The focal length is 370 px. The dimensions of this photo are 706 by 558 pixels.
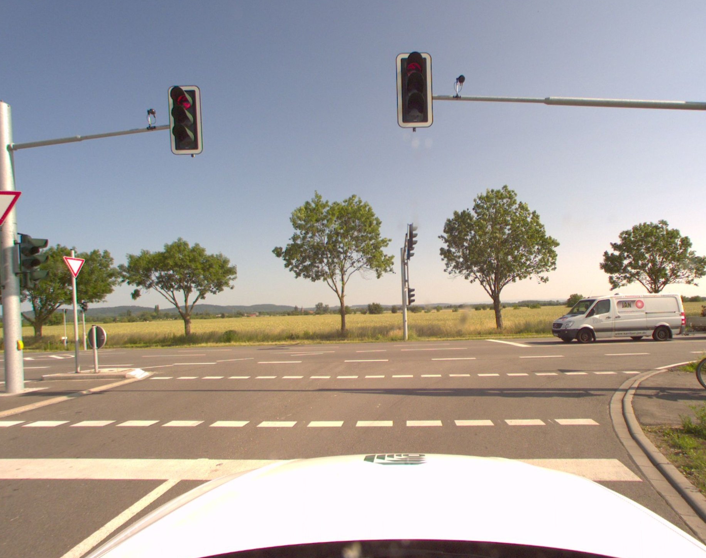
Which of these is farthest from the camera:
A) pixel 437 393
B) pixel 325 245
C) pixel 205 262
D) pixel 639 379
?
pixel 205 262

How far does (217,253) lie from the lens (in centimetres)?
3798

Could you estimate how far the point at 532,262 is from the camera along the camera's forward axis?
106 ft

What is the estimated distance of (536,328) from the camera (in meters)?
31.9

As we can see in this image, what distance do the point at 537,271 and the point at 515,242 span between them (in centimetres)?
309

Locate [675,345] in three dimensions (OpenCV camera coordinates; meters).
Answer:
(13.31, 2.64, 13.99)

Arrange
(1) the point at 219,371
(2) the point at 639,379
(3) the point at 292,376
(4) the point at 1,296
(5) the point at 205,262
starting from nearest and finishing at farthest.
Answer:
(2) the point at 639,379 < (3) the point at 292,376 < (1) the point at 219,371 < (5) the point at 205,262 < (4) the point at 1,296

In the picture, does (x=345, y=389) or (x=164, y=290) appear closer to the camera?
(x=345, y=389)

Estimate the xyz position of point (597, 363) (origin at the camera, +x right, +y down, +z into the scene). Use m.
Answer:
(6.88, 2.32, 9.70)

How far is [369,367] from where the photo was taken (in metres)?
11.0

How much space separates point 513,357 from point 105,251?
139 ft

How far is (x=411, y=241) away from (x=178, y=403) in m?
14.3

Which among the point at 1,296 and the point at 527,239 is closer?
the point at 527,239

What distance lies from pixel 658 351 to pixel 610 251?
24.8 meters

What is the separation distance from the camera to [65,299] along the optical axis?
119ft

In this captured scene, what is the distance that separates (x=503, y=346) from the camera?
53.2ft

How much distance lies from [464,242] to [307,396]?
28.6 metres

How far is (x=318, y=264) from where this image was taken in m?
38.4

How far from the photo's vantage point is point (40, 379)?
10261 mm

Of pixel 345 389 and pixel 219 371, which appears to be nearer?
pixel 345 389

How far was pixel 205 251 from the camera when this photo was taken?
35379 mm

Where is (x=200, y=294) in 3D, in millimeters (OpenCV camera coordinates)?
(-14258, 1580, 37338)

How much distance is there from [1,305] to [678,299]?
55.6 meters
